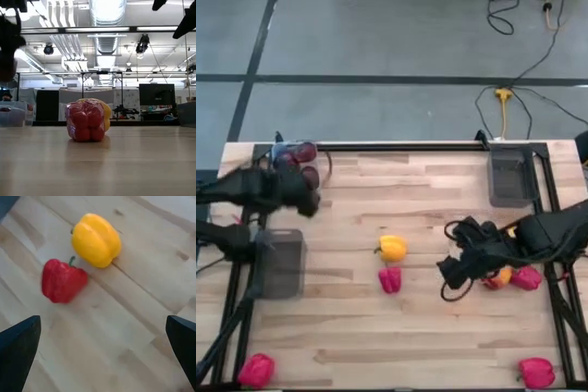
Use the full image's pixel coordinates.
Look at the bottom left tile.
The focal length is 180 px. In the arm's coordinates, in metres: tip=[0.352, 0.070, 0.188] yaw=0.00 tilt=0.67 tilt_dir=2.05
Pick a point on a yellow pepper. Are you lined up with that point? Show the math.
Yellow pepper: pixel (96, 241)
Where the gripper would land if lowered vertically: (139, 333)
Offset right in the picture: about -0.048 m
Offset up in the picture: about 0.134 m
Picture right, in the arm's axes = (cos(yaw), sin(yaw)) = (cos(0.00), sin(0.00)) = (1.000, 0.000)
Picture up, in the arm's axes = (-sin(yaw), cos(yaw)) = (0.000, 1.000)
Move = offset right * picture right + offset up * picture up = -0.048 * (1.000, 0.000) + 0.134 * (0.000, 1.000) = (-0.048, 0.134) m
Goal = tip + move = (0.352, 0.070) + (-0.048, 0.134) = (0.304, 0.204) m
Distance to move = sqrt((-0.048)^2 + 0.134^2) = 0.142 m
Lined up (within 0.02 m)? 0.142 >= 0.02, so no
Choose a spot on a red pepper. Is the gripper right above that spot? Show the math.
Red pepper: pixel (62, 279)
Where the gripper would land if lowered vertically: (139, 333)
Offset right in the picture: about -0.108 m
Offset up in the picture: about 0.082 m
Picture right, in the arm's axes = (cos(yaw), sin(yaw)) = (cos(0.00), sin(0.00)) = (1.000, 0.000)
Picture up, in the arm's axes = (-sin(yaw), cos(yaw)) = (0.000, 1.000)
Move = offset right * picture right + offset up * picture up = -0.108 * (1.000, 0.000) + 0.082 * (0.000, 1.000) = (-0.108, 0.082) m
Goal = tip + move = (0.352, 0.070) + (-0.108, 0.082) = (0.244, 0.152) m
Distance to move = sqrt((-0.108)^2 + 0.082^2) = 0.136 m
Lined up (within 0.02 m)? 0.136 >= 0.02, so no
